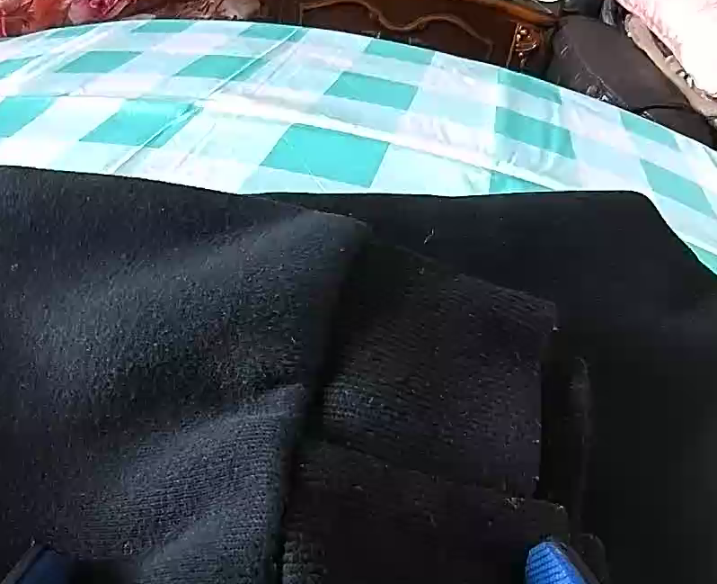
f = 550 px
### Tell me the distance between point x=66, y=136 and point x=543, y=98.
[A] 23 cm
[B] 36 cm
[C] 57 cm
B

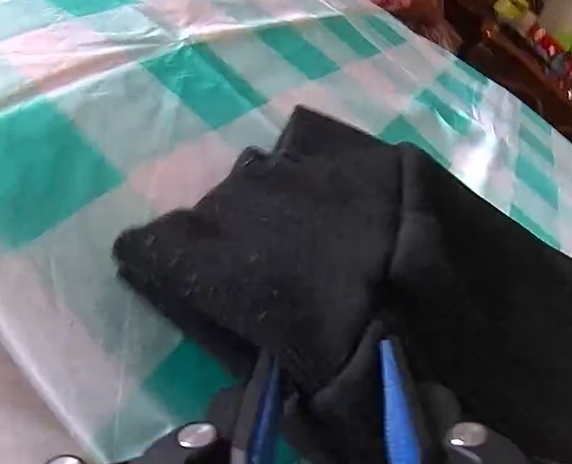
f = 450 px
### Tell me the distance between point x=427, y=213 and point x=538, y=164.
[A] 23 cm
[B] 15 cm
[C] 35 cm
C

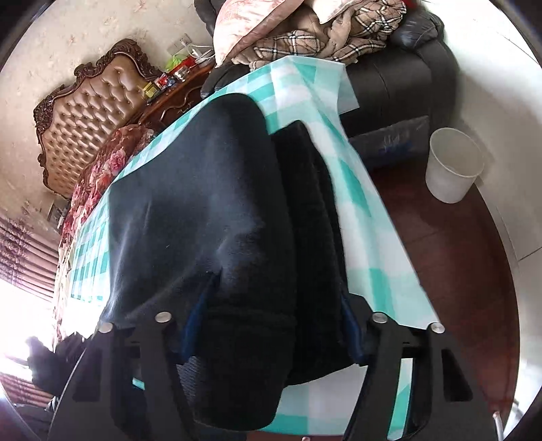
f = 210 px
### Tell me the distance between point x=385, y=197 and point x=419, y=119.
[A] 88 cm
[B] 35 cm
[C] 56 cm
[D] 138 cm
B

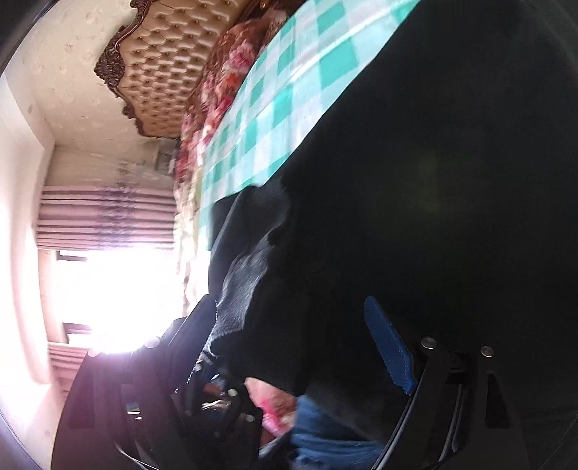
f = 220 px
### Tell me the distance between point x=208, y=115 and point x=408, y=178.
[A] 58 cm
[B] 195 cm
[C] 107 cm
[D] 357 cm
C

